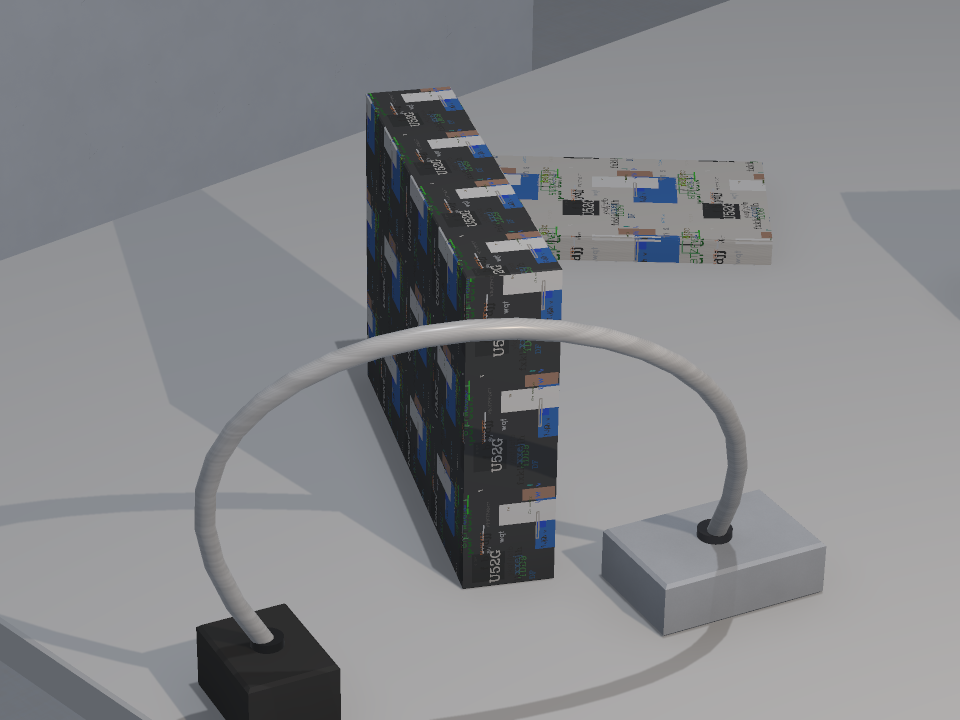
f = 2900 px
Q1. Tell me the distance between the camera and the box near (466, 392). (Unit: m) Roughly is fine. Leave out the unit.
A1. 1.6

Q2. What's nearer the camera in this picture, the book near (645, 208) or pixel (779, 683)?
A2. pixel (779, 683)

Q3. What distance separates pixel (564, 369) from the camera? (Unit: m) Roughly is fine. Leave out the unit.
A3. 1.9

